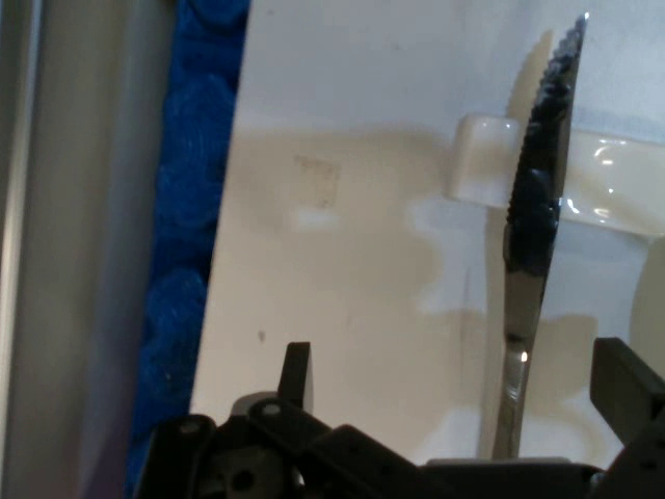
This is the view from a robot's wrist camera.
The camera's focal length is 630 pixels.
checking depth order, point (x=565, y=121) or point (x=291, y=26) nearer the camera?
Options: point (x=291, y=26) | point (x=565, y=121)
point (x=565, y=121)

what depth is point (x=597, y=260) at
Options: 24.0 centimetres | 46.5 centimetres | 12.4 centimetres
24.0 centimetres

Quick one: depth of point (x=520, y=312)?
Options: 5.1 centimetres | 11.0 centimetres | 23.7 centimetres
23.7 centimetres

Compute the depth of point (x=517, y=426) in camera coordinates.
Options: 12.4 centimetres | 24.9 centimetres
24.9 centimetres

